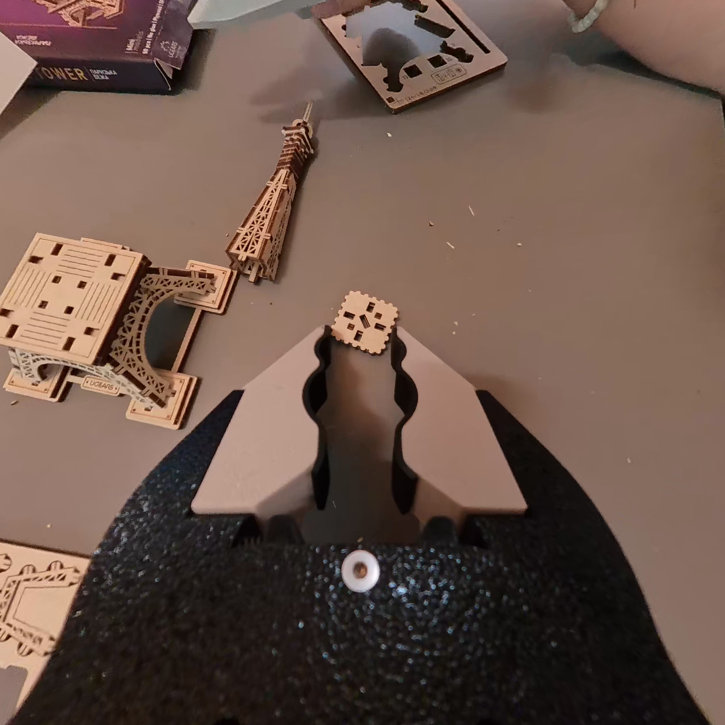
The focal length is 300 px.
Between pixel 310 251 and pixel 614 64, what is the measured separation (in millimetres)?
248

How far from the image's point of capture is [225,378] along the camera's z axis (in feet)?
0.484

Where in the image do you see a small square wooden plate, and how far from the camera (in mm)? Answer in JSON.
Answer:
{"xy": [364, 327], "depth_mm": 149}

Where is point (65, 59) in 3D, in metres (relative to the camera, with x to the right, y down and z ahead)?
(-0.172, -0.175, 0.176)

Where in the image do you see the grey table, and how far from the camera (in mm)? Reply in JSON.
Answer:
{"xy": [510, 313], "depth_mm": 159}

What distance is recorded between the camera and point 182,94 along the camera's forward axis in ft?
0.630

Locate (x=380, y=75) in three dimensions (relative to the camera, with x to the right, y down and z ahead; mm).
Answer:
(12, -185, 196)

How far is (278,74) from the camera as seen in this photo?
0.198 m

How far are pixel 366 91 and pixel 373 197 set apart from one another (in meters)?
0.082

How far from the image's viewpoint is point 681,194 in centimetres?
17.9

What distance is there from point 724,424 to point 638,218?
0.384 ft

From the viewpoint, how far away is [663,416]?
0.146m

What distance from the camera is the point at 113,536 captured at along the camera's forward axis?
5.8cm

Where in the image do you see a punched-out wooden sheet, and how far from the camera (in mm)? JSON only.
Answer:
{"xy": [412, 54], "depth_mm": 204}

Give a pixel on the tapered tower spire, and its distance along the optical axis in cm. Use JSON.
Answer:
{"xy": [270, 212], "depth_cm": 15.3}

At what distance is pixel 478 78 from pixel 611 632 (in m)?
0.278

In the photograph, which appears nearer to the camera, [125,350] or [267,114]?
[125,350]

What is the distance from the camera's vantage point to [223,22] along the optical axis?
137mm

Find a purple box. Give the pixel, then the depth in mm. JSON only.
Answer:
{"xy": [98, 43], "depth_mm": 177}

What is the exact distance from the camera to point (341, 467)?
138 mm

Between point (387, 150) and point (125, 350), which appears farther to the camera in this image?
point (387, 150)

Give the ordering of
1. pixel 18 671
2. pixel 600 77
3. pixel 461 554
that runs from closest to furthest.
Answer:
pixel 461 554, pixel 18 671, pixel 600 77
